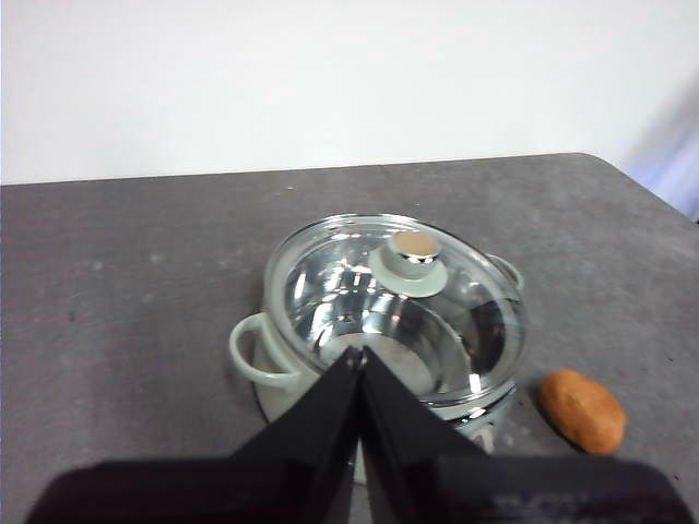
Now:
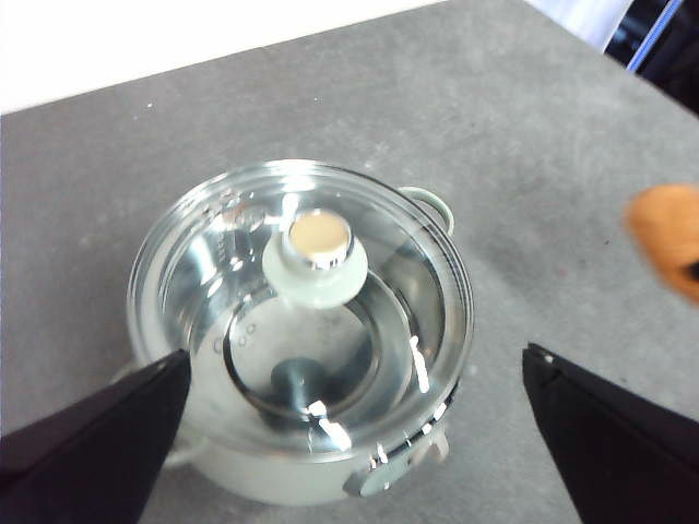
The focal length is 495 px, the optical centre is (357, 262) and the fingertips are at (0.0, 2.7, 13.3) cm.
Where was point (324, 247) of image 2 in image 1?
[418, 252]
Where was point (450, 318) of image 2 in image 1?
[508, 345]
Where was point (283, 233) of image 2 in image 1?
[389, 240]
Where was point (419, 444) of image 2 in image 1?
[471, 428]
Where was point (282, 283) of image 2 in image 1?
[380, 275]
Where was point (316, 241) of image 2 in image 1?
[412, 248]
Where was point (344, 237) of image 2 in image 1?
[433, 249]
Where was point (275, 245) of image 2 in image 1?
[380, 252]
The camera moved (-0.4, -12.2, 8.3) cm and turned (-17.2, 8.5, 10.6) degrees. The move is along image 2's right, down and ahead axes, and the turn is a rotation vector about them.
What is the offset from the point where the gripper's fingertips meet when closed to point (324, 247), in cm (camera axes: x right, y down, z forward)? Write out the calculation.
Same point in image 1: (418, 252)
Lens distortion: small
Without the rotation = (418, 252) rotated by (17.2, -8.5, -10.6) degrees = (328, 94)
Shift in y = 94 - 247 = -153 px
Pixels from centre = 94 - 262 = -168 px
Depth = (focal length * move down - pixels from centre * move ahead) / shift = (495 * (-12.2) - (-168) * 8.3) / (-153) = (-6039 - (-1394.4)) / (-153) = -4644.6 / (-153) = 30.4 cm
Right of the camera = (x - centre x) * depth / focal length = (324 - 357) * 30.4 / 495 = -2.0 cm
Down from the camera = (y - centre y) * depth / focal length = (247 - 262) * 30.4 / 495 = -0.9 cm
Offset = (right, down, depth) - fingertips = (-2.0, -0.9, 30.4) - (0.0, 2.7, 13.3) = (-2.0, -3.6, 17.1) cm
Between the fingers? no
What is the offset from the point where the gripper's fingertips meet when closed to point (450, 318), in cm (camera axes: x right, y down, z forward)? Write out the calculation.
Same point in image 1: (508, 345)
Lens distortion: small
Without the rotation = (508, 345) rotated by (17.2, -8.5, -10.6) degrees = (429, 174)
Shift in y = 174 - 318 = -144 px
Pixels from centre = 174 - 262 = -88 px
Depth = (focal length * move down - pixels from centre * move ahead) / shift = (495 * (-12.2) - (-88) * 8.3) / (-144) = (-6039 - (-730.4)) / (-144) = -5308.6 / (-144) = 36.9 cm
Right of the camera = (x - centre x) * depth / focal length = (450 - 357) * 36.9 / 495 = 6.9 cm
Down from the camera = (y - centre y) * depth / focal length = (318 - 262) * 36.9 / 495 = 4.2 cm
Offset = (right, down, depth) - fingertips = (6.9, 4.2, 36.9) - (0.0, 2.7, 13.3) = (6.9, 1.5, 23.6) cm
Between the fingers? no
